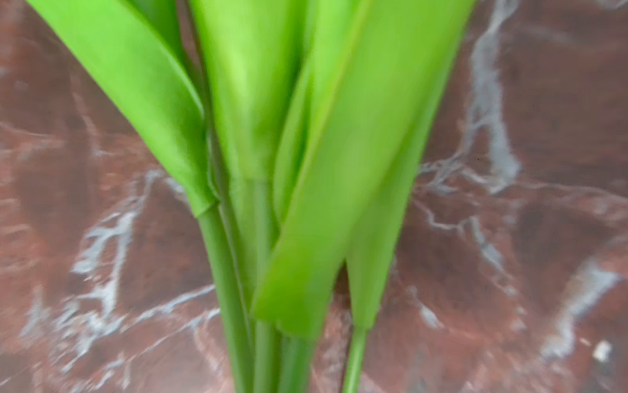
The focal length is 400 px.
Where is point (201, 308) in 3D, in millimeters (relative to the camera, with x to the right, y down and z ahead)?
(-39, 36, 130)

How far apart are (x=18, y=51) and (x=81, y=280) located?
0.251 ft

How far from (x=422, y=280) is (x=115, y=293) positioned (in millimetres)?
104

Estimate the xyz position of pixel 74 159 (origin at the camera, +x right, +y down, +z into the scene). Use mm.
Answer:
(-84, -12, 130)

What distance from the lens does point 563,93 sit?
0.129 meters

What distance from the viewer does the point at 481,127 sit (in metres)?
0.129

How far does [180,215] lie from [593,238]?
4.98 inches

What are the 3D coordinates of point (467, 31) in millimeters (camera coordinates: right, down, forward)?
(43, -44, 128)

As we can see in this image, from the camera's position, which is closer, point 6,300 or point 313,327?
point 313,327

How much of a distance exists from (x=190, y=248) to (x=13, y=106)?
78 millimetres

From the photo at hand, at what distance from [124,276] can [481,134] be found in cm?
12.3

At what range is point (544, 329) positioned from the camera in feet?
0.425

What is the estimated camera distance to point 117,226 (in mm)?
130

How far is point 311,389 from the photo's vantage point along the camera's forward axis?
13.0cm

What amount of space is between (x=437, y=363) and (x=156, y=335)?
9.5 centimetres

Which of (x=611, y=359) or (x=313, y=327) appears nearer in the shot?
(x=313, y=327)

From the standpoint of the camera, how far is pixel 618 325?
129mm

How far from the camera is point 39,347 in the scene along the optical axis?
0.131 m

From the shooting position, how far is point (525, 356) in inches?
5.11

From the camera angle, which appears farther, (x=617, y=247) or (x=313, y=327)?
(x=617, y=247)

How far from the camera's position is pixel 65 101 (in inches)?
5.11
